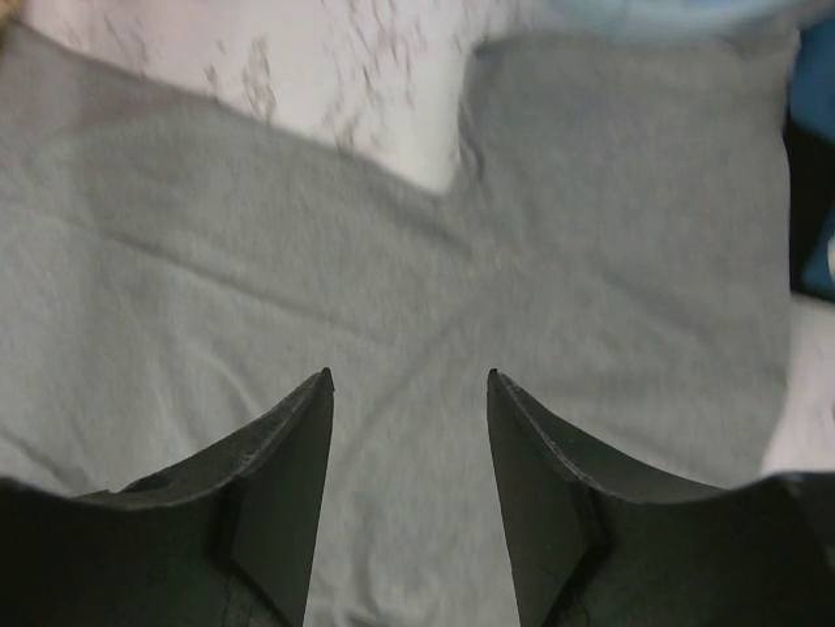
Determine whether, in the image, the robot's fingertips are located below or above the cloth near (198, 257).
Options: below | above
below
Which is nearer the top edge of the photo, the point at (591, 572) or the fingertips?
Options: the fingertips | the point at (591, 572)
the fingertips
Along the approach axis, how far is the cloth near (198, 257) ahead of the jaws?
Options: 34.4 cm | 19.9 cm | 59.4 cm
19.9 cm
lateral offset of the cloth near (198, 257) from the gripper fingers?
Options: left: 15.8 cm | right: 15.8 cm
left: 15.8 cm
